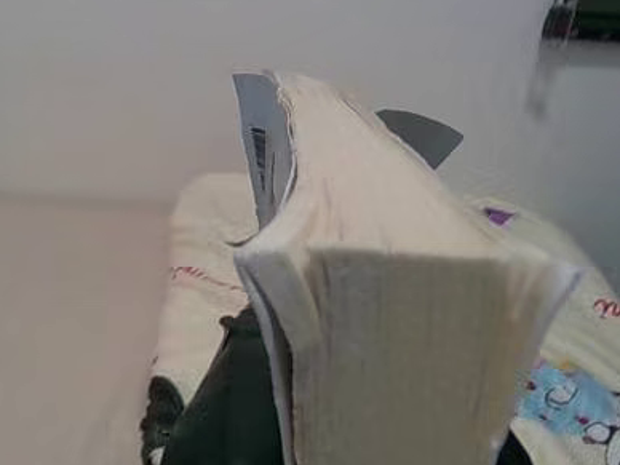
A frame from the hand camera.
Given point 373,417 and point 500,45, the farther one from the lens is point 500,45.
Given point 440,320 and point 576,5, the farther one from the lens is point 576,5.
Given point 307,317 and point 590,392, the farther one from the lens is point 590,392.
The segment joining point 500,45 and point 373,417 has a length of 996 mm.
